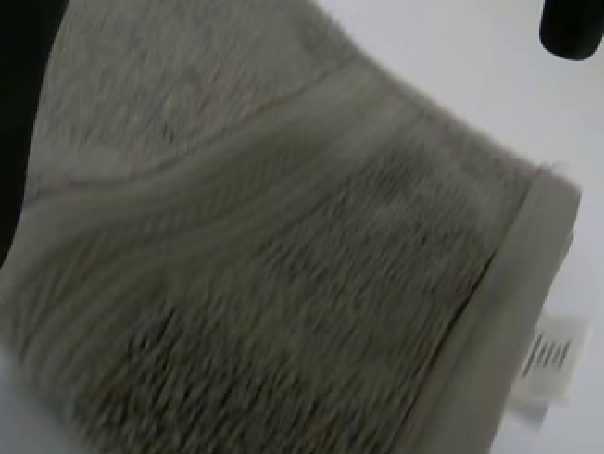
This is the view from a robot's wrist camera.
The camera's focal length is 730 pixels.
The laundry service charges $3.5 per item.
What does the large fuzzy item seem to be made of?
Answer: Terry cloth
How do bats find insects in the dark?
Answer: Many bats use echolocation, making calls and listening for the echoes.
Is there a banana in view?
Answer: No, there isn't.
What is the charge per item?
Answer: $3.5
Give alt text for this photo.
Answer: A blurry close-up of a grey towel with a small white tag, over a white surface.
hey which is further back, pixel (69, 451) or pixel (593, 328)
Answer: pixel (593, 328)
